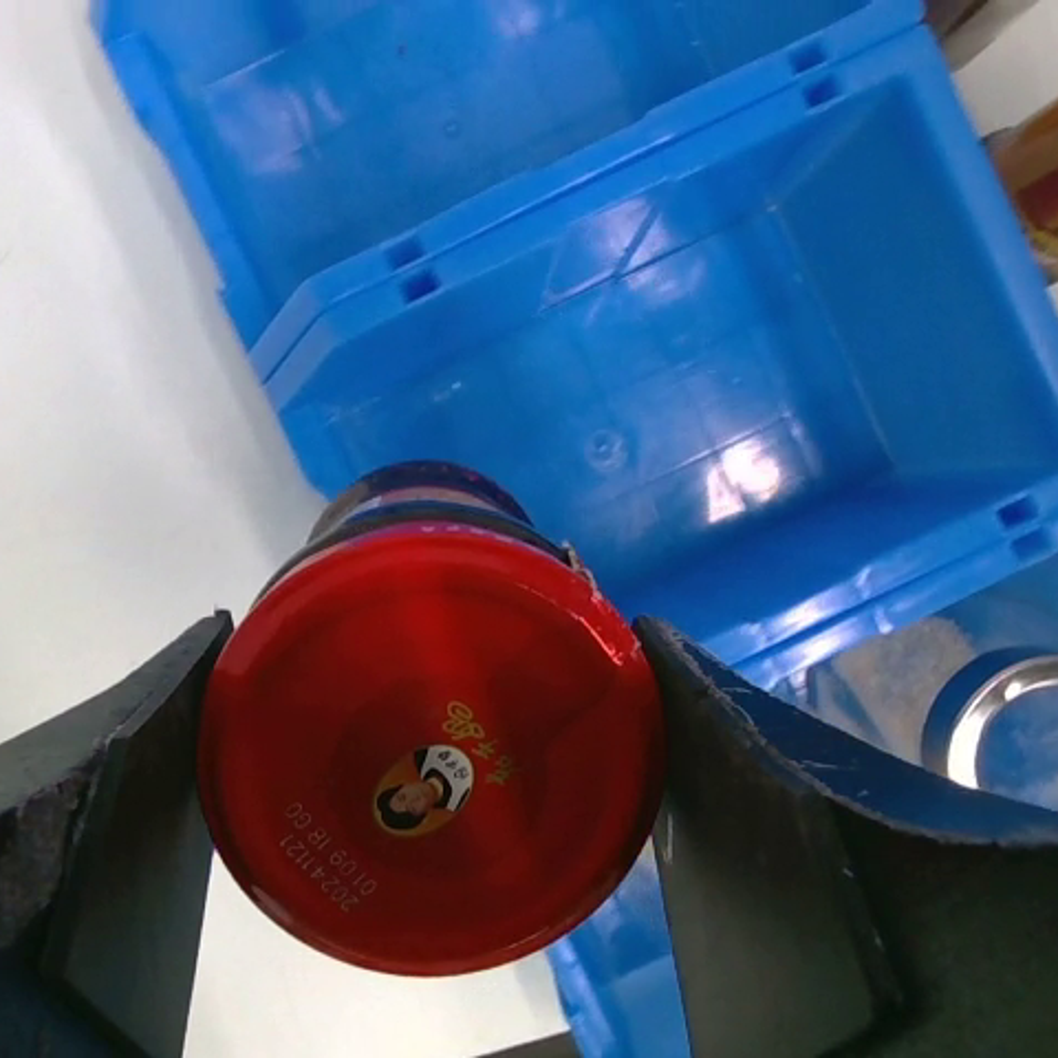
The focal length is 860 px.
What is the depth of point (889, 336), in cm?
32.7
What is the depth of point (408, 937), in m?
0.121
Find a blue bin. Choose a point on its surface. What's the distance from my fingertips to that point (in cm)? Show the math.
Where the fingertips would meet: pixel (439, 638), depth: about 14.9 cm
Blue bin: pixel (763, 364), depth: about 36.7 cm
Ahead = object depth - fingertip depth = 36.7 - 14.9 = 21.8 cm
Right of the fingertips: about 13.6 cm
Down from the fingertips: about -9.1 cm
Distance = sqrt(ahead^2 + right^2 + down^2) = sqrt(21.8^2 + 13.6^2 + (-9.1)^2) = 27.3 cm
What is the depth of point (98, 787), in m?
0.093
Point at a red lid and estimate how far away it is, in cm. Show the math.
Position in the image: (430, 750)
Edges: (201, 748), (662, 748)
Apparent size = 662 - 201 = 461 px
Physical size: about 6.3 cm
Distance from the camera = focal length * physical size / apparent size = 860 * 6.3 / 461 = 11.8 cm
